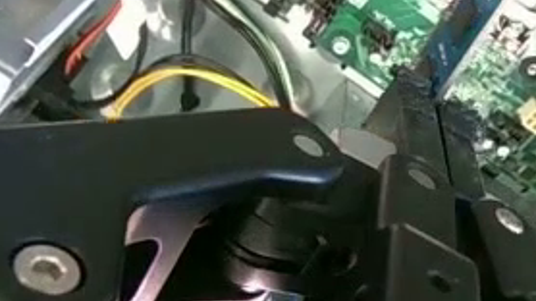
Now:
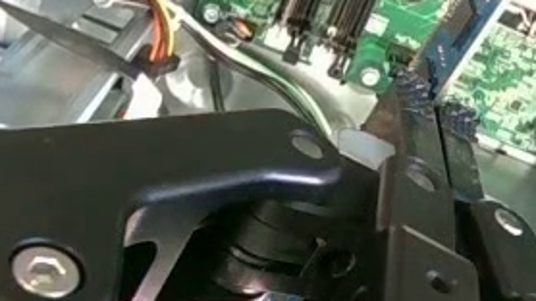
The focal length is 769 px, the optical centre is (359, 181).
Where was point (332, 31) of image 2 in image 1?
out of view
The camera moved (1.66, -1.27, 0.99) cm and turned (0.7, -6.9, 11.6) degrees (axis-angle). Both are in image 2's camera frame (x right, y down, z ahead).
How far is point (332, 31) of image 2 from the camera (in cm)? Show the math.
In image 1: out of view, so can't triangulate
Depth by eye ≈ 31.8 cm
